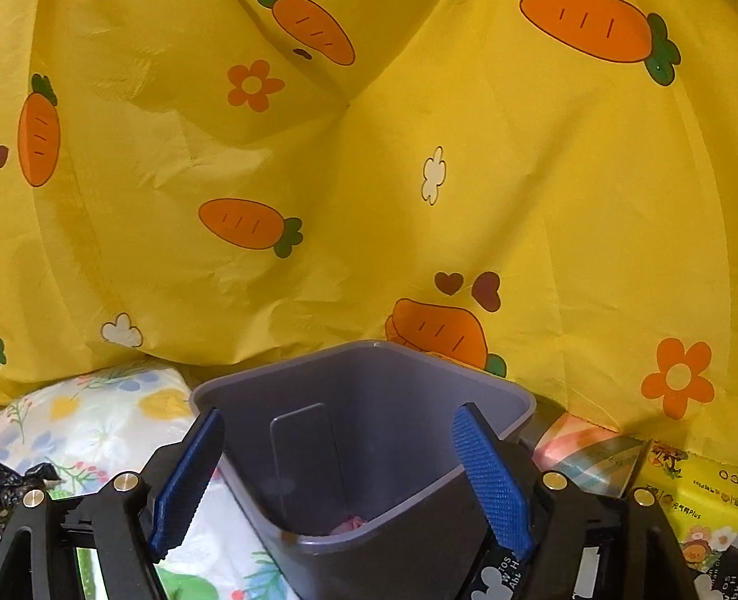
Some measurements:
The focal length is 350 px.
Prompt: Between the grey rectangular plastic bin at pixel 368,405 and the surface at 528,448, what's the distance? No need to be exact.
Response: 20 cm

Prompt: Next, the distance between the surface at 628,351 and the surface at 347,207. No need to be exact.
Response: 44 cm

Prompt: Tell me the distance between the surface at 337,418 and the surface at 307,200. No need to be exact.
Response: 34 cm

Prompt: What distance is the grey rectangular plastic bin at pixel 368,405 from the camera at? No need to be exact.
Response: 42 cm

Prompt: Camera-to-surface at 307,200 range? No need to be exact.
Response: 54 cm

Prompt: So which is further, the surface at 628,351 or the surface at 347,207?
Response: The surface at 347,207

Prompt: Report the point-to-point distance between the surface at 399,387 and the surface at 322,96. No need to be exact.
Response: 44 cm

